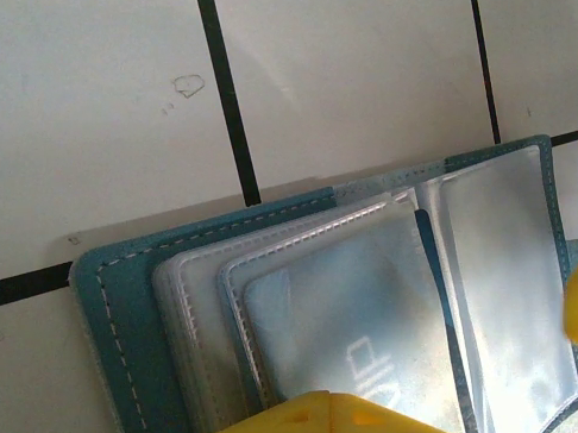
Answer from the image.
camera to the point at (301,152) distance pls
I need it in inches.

4.4 in

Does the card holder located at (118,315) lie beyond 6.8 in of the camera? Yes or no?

no

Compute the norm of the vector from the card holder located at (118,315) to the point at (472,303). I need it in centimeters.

9.5 cm

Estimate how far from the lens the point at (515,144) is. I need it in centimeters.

14.9 cm

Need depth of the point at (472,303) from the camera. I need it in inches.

5.1 in

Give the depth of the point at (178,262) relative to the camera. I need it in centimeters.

8.3 cm

